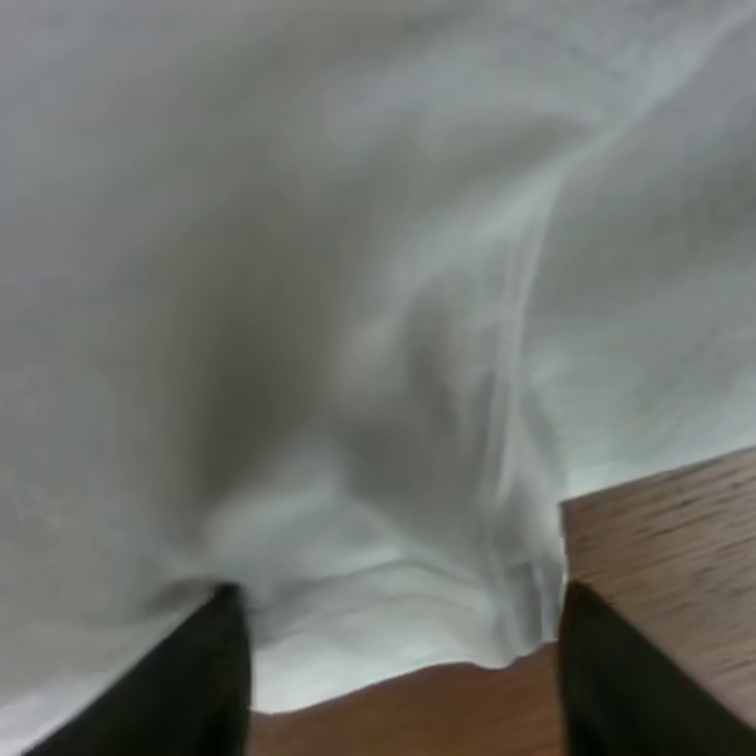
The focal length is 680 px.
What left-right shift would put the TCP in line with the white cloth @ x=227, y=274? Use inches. left 0.9
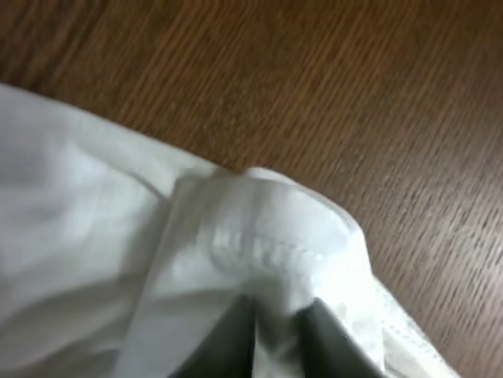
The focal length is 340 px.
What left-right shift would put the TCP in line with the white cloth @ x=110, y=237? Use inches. left 2.2
